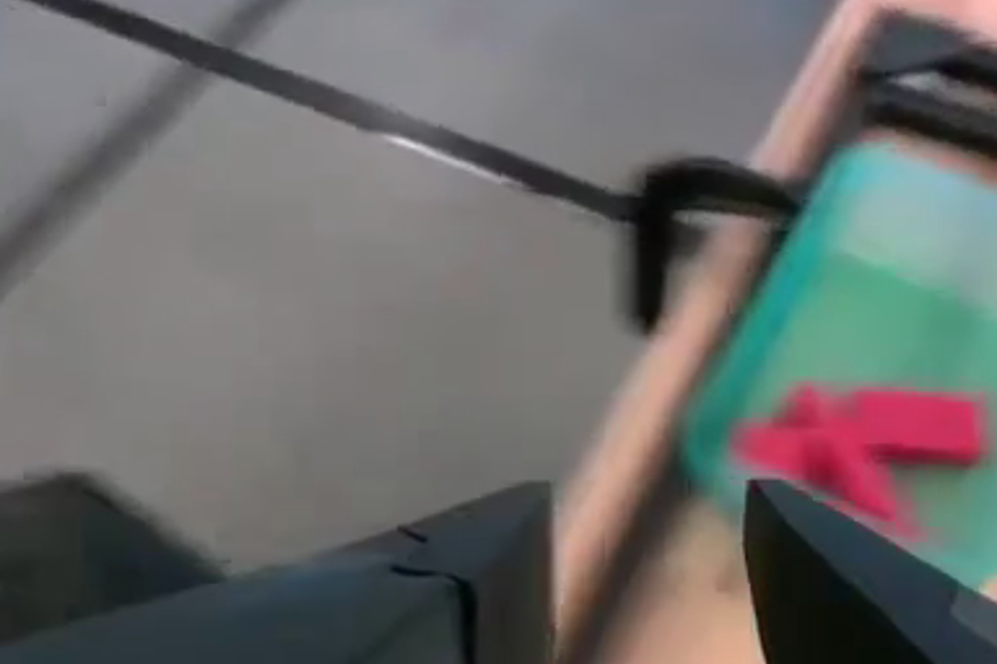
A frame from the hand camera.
What distance is the teal bin from the camera at? Tell me briefly.
=> Maybe 42 cm.
Length of the red block near x=917, y=426? Answer in a sentence.
=> It's about 6 cm long.
